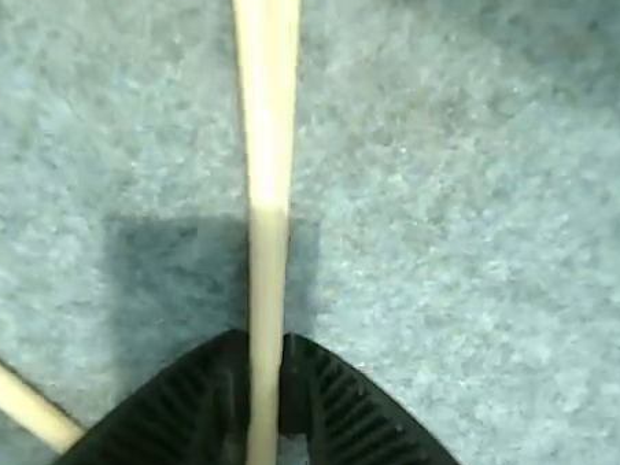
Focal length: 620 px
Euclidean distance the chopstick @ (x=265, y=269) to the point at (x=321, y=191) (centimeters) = 2.3
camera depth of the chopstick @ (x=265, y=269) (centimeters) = 12.2
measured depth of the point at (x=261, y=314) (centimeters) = 12.1
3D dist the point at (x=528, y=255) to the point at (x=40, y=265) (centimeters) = 10.7
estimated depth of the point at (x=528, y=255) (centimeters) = 14.0
